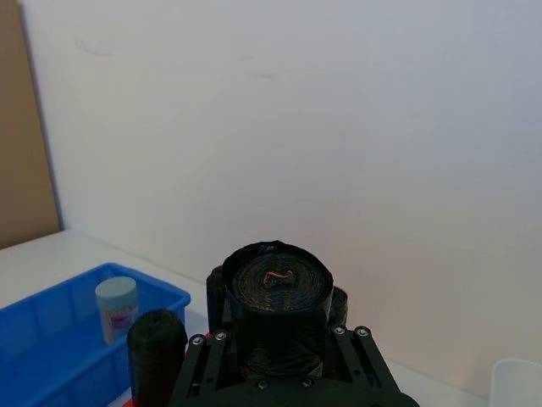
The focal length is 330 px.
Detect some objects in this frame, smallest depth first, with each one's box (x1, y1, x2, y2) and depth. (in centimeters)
white plastic container: [95, 276, 138, 345]; 41.4 cm
blue plastic bin: [0, 264, 191, 407]; 42.7 cm

